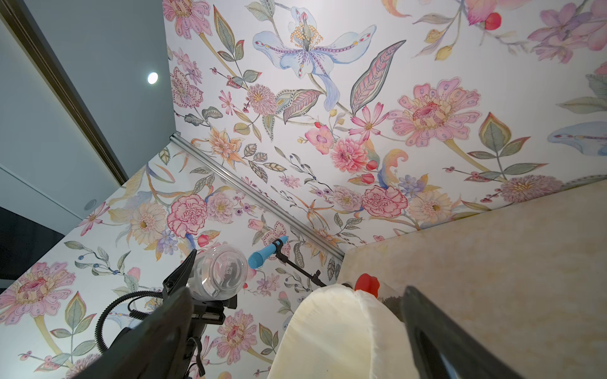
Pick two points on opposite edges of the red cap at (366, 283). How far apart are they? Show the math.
Physical size ≈ 5.8 cm
Edges: (357, 280), (378, 288)
Size in pixels = √((378 − 357)² + (288 − 280)²) = 22 px
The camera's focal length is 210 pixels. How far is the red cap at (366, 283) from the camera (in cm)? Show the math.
Distance from the camera = focal length × physical size ÷ size in pixels = 210 × 5.8 ÷ 22 = 55.4 cm
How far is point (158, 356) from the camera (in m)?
0.080
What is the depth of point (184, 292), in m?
0.092
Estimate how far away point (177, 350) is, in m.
0.085
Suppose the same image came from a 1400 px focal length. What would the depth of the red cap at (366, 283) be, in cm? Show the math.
Distance from the camera = focal length × physical size ÷ size in pixels = 1400 × 5.8 ÷ 22 = 369.1 cm
